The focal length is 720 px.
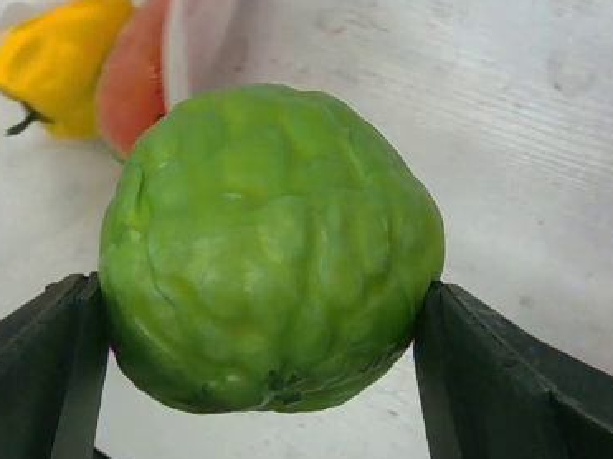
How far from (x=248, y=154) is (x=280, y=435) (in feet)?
0.98

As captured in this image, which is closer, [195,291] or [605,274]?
[195,291]

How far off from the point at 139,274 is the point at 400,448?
28.3 centimetres

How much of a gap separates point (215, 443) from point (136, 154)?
308mm

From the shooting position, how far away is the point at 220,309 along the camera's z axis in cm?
12.2

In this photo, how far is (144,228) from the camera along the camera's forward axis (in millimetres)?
130

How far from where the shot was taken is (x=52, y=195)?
46.2 cm

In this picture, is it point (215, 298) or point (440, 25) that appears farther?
point (440, 25)

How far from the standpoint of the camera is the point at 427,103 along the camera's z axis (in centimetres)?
37.6

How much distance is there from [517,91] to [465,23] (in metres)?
0.04

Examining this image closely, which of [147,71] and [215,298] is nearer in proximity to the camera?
[215,298]

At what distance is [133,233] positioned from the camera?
5.13 inches

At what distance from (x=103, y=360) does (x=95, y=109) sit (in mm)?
271

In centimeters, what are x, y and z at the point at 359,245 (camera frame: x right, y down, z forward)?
(0.9, 0.3, 12.7)

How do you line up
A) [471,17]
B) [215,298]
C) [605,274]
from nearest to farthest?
[215,298] → [605,274] → [471,17]

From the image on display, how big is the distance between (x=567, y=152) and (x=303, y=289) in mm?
266

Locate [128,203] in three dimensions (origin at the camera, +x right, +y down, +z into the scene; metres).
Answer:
(-0.034, -0.005, 0.134)

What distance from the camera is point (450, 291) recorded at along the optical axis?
133mm

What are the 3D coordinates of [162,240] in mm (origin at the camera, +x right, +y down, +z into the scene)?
(-25, 2, 126)

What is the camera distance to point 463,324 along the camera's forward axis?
0.12 m

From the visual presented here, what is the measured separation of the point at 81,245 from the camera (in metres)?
0.45

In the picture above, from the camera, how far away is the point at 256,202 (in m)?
0.13

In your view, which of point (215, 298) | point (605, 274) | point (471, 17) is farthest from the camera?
point (471, 17)
